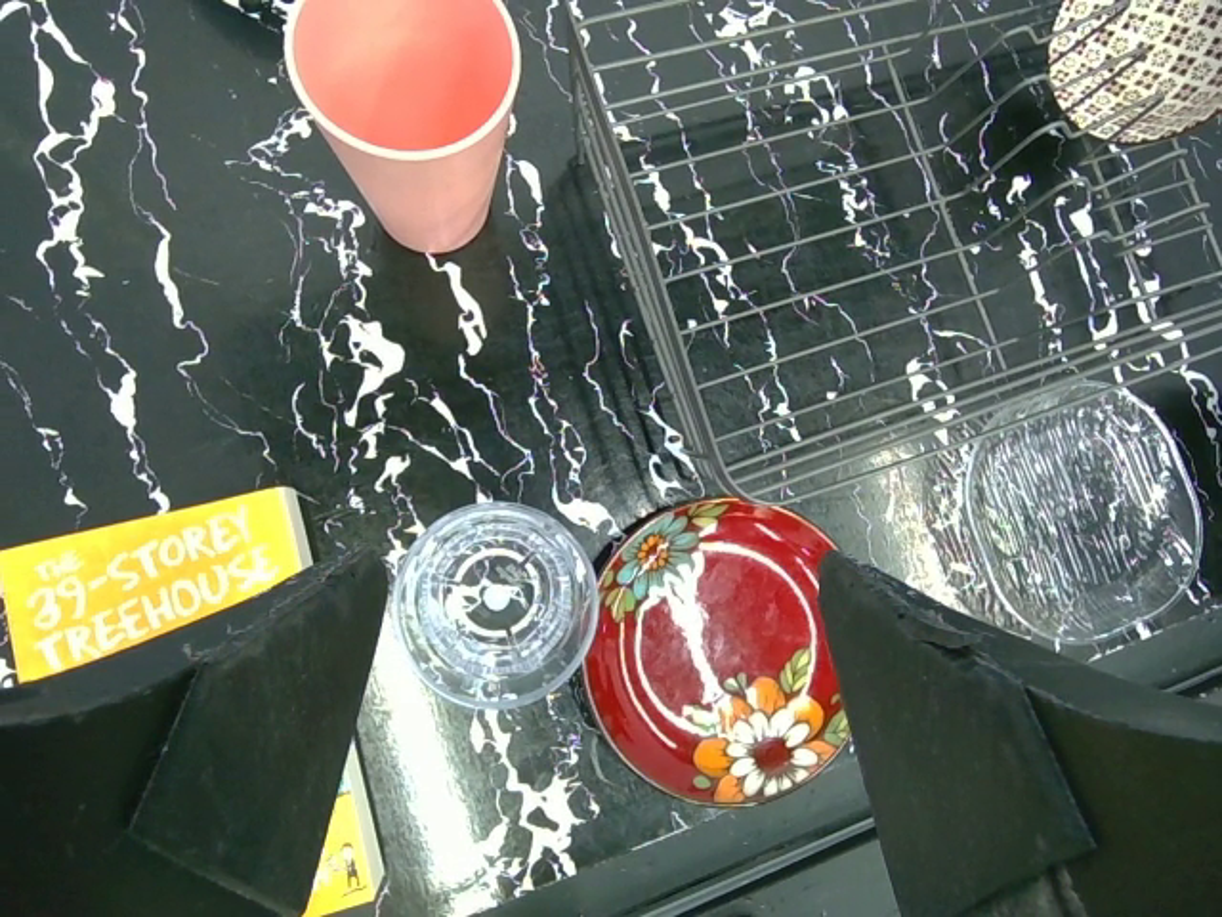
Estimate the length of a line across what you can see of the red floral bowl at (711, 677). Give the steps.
Actual size ≈ 15.5 cm
Opposite edges: (701, 502), (723, 805)
Size in pixels = √((723 − 701)² + (805 − 502)²) = 304 px
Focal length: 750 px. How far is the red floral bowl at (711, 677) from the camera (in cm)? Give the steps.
Distance from the camera = focal length × actual size / size in pixels = 750 × 15.5 / 304 = 38.2 cm
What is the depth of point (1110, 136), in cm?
43.6
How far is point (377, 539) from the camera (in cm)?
38.3
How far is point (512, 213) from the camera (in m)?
0.413
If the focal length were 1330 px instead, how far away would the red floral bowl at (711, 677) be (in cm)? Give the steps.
Distance from the camera = focal length × actual size / size in pixels = 1330 × 15.5 / 304 = 67.8 cm
